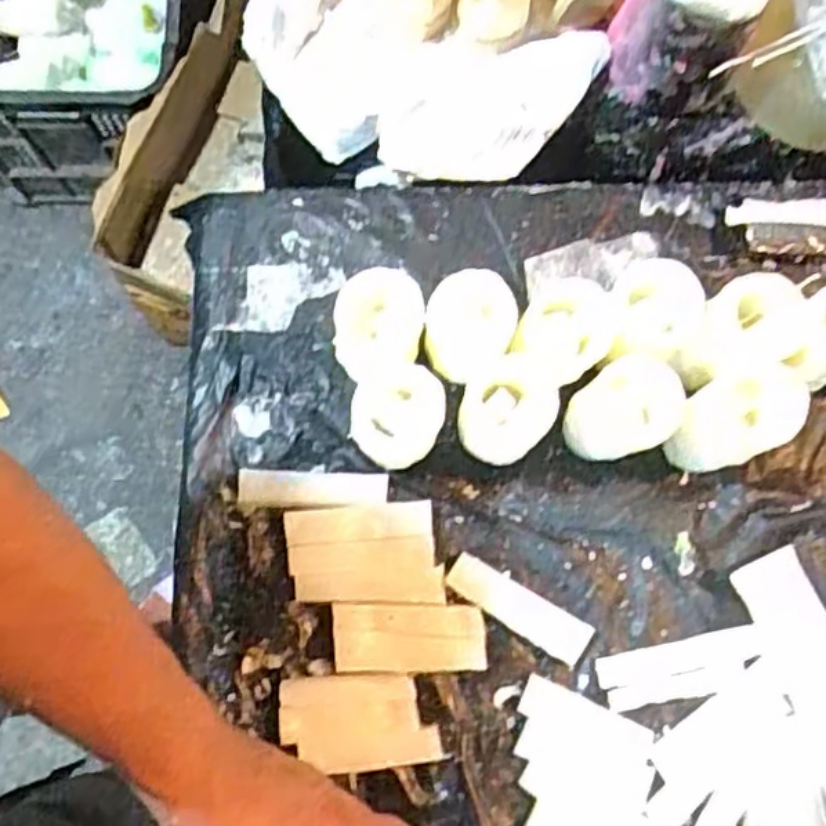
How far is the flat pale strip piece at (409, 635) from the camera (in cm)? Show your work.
Opposite edges: (333, 638), (486, 639)
Real size ≈ 9.9 cm
Size in pixels = sqrt((486 - 333)^2 + (639 - 638)^2) = 153 px
Focal length ≈ 870 px
Depth = focal length * real size / size in pixels = 870 * 9.9 / 153 = 56.3 cm
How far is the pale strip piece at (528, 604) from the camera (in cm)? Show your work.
Opposite edges: (450, 567), (585, 651)
Real size ≈ 10.4 cm
Size in pixels = sqrt((585 - 450)^2 + (651 - 567)^2) = 159 px
Depth = focal length * real size / size in pixels = 870 * 10.4 / 159 = 56.9 cm
